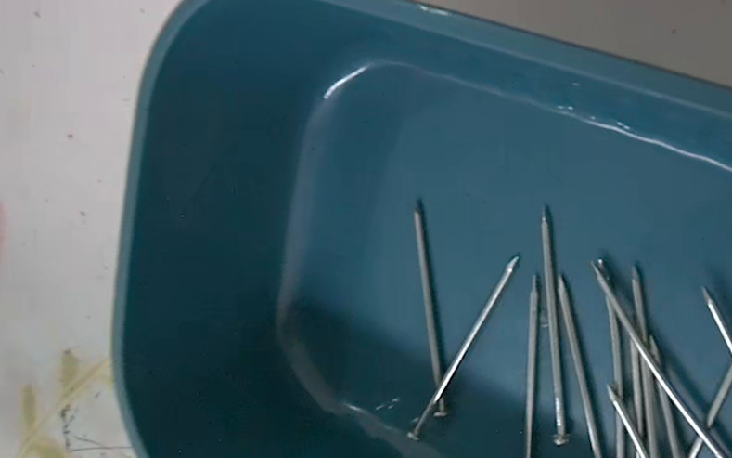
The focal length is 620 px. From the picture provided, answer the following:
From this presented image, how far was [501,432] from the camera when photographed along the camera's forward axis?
8.75 inches

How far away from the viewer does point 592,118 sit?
0.608 ft

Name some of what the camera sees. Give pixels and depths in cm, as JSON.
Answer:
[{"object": "storage box", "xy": [213, 266], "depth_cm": 25.2}, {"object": "nails", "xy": [635, 401], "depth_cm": 18.7}]

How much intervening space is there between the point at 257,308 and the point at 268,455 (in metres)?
0.052

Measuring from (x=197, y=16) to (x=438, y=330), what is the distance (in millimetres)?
123

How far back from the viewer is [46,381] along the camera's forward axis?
401mm

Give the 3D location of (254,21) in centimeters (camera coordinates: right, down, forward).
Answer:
(-3.0, -5.8, 20.3)

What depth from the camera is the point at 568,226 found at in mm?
198

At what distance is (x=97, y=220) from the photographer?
14.11 inches

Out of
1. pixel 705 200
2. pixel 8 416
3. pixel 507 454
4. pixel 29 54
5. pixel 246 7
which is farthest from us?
pixel 8 416

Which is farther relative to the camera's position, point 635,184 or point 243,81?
point 243,81

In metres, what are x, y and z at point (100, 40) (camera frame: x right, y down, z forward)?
(-0.116, -0.083, 0.341)

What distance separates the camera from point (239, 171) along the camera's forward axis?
0.245 m

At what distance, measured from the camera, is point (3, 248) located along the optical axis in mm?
412

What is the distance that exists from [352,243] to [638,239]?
0.376 feet

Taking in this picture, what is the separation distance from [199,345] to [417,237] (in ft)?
0.283

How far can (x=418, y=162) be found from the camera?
0.762 ft

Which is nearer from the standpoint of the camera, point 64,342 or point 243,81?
point 243,81
